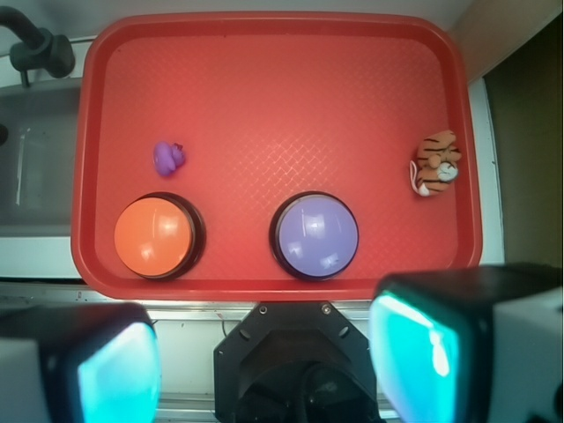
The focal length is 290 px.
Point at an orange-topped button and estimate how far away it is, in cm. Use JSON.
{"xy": [157, 237], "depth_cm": 25.5}
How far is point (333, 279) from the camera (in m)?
0.287
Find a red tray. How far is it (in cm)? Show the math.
Location: (264, 98)
Opposite edges: (76, 156), (474, 156)
Span in the image = 474 - 76 = 398 px
Real span ~ 40.1 cm
Distance from the camera = focal length * real span / span in the image = 290 * 40.1 / 398 = 29.2 cm
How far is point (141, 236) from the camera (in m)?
0.255
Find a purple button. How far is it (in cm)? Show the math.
Location: (315, 235)
Opposite edges: (314, 192), (314, 279)
Span in the image = 279 - 192 = 87 px
Real span ~ 7.8 cm
Distance from the camera = focal length * real span / span in the image = 290 * 7.8 / 87 = 26.0 cm
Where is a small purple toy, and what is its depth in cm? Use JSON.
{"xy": [168, 158], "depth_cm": 26.9}
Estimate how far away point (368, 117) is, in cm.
29.9
